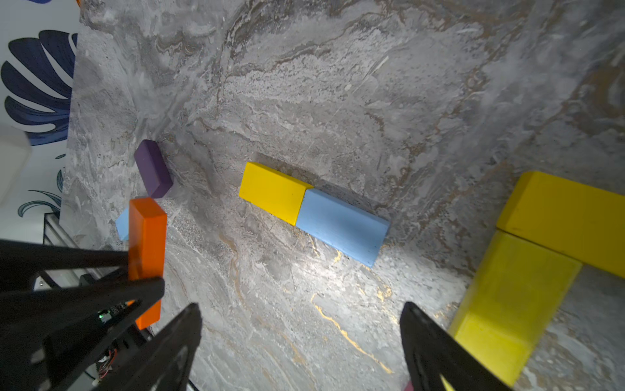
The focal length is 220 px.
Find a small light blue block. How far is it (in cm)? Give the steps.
Location: (335, 222)
Edges: (300, 208), (381, 245)
Size in pixels = √((381 − 300)² + (245 − 208)²) = 89 px
True size ≈ 6.0 cm
Depth = focal length × true size / size in pixels = 220 × 6.0 / 89 = 14.8 cm
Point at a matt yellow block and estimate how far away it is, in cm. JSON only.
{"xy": [524, 279], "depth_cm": 10.6}
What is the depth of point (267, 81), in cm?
19.6
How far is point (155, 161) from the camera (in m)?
0.257
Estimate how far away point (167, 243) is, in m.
0.264
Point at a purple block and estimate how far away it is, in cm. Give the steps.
Location: (148, 158)
Edges: (140, 173), (164, 163)
Size in pixels = √((164 − 140)² + (173 − 163)²) = 26 px
True size ≈ 3.2 cm
Depth = focal length × true size / size in pixels = 220 × 3.2 / 26 = 27.1 cm
